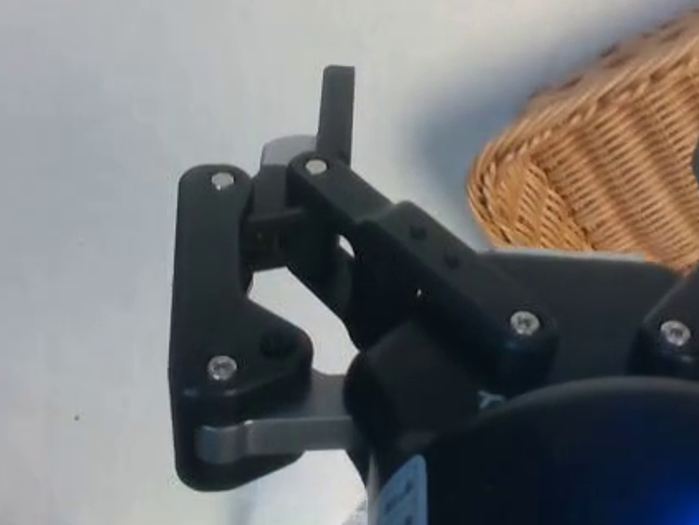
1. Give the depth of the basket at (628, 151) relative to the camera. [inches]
Somewhere near 20.1 inches.
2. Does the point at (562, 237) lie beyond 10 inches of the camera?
yes
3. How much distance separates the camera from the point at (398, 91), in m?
0.511 meters or so.
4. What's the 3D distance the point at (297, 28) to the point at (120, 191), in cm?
It comes to 14.0 centimeters.
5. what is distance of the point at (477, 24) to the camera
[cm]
About 48.6 centimeters.
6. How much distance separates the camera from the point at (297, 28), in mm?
Looks like 492 millimeters.
